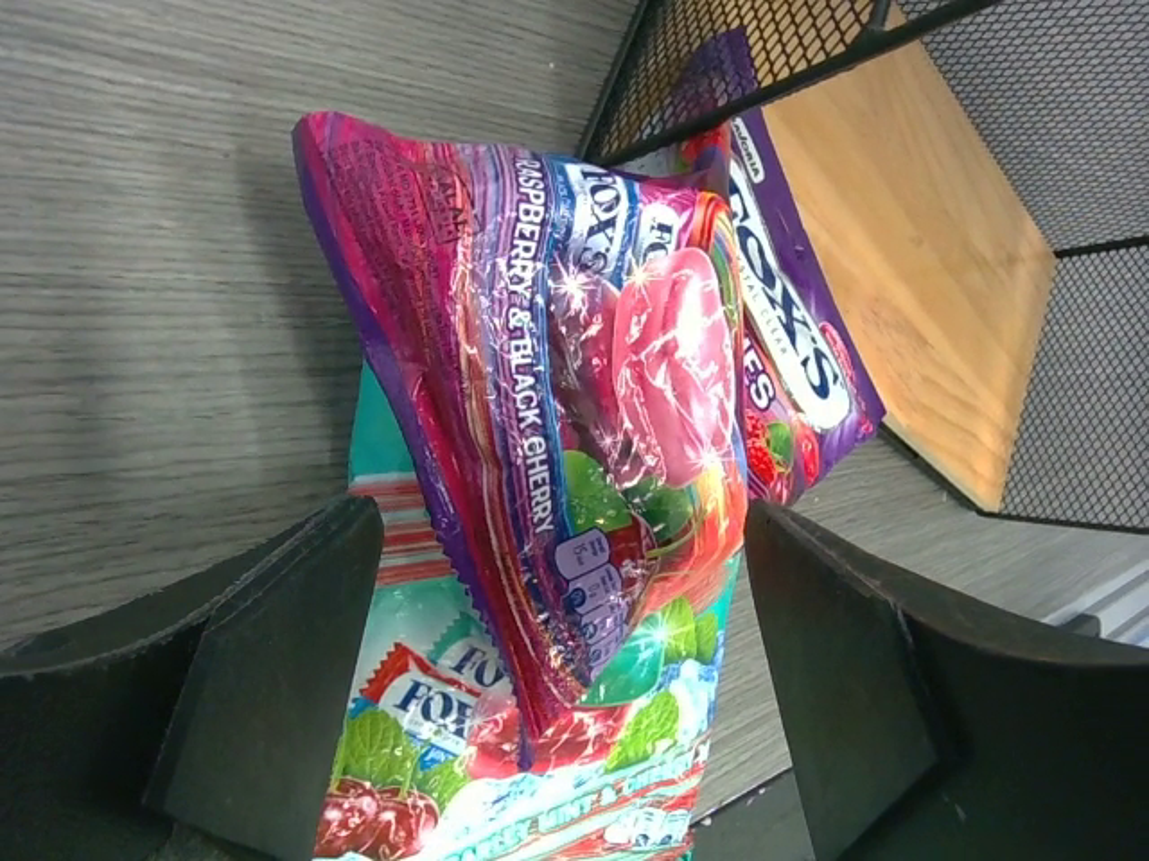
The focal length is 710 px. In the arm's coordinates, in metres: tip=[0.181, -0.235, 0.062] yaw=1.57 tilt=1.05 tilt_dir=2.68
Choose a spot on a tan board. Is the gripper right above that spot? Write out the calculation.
Tan board: at (936, 259)
Going straight down, the gripper lands at: (560, 520)
Gap right in the picture ≈ 0.226 m
Gap up in the picture ≈ 0.097 m
Picture right, in the arm's axes = (cos(yaw), sin(yaw)) = (cos(1.57), sin(1.57)) = (0.001, 1.000)
Picture up, in the arm's axes = (-sin(yaw), cos(yaw)) = (-1.000, 0.001)
Move = gap right * picture right + gap up * picture up = 0.226 * (0.001, 1.000) + 0.097 * (-1.000, 0.001) = (-0.097, 0.226) m
New position = tip + move = (0.181, -0.235) + (-0.097, 0.226) = (0.084, -0.009) m
Length of the move = sqrt((-0.097)^2 + 0.226^2) = 0.246 m
Lined up (within 0.02 m)? 0.246 >= 0.02, so no
